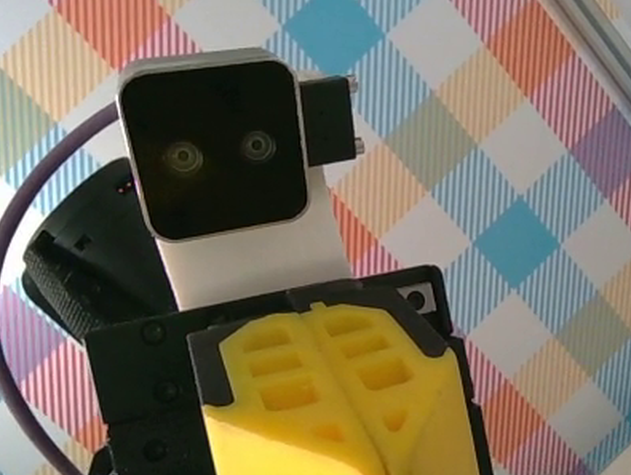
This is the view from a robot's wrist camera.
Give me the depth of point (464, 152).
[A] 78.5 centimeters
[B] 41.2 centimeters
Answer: A
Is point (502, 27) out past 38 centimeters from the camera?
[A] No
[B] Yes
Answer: B
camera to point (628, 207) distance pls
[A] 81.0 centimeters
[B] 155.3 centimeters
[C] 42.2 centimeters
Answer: A
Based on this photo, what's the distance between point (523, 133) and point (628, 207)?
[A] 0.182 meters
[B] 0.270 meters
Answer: A
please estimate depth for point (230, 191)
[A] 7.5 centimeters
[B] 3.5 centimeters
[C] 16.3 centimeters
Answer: C
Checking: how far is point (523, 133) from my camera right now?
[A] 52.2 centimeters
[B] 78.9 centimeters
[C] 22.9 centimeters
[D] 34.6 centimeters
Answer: B
